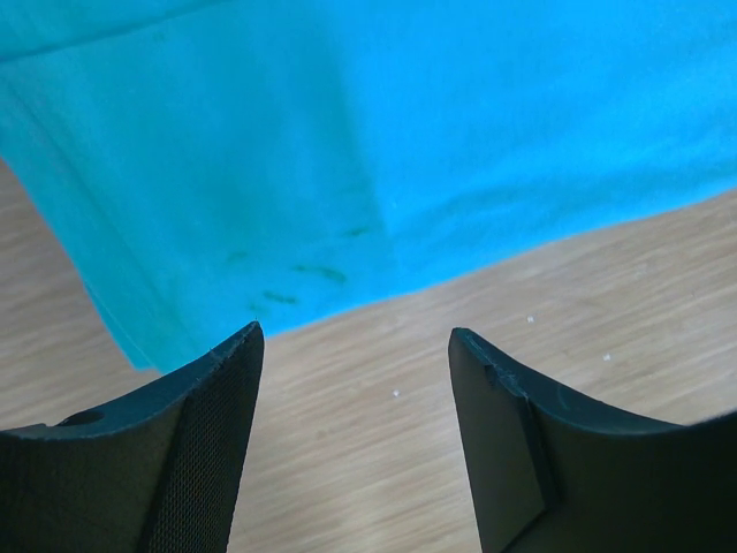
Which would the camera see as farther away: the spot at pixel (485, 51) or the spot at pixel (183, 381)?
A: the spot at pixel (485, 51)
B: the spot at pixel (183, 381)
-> A
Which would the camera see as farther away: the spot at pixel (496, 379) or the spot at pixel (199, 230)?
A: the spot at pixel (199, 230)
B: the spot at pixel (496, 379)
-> A
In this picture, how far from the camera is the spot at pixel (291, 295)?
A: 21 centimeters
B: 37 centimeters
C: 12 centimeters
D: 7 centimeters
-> A
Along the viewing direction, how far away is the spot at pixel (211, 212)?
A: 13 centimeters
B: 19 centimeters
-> B
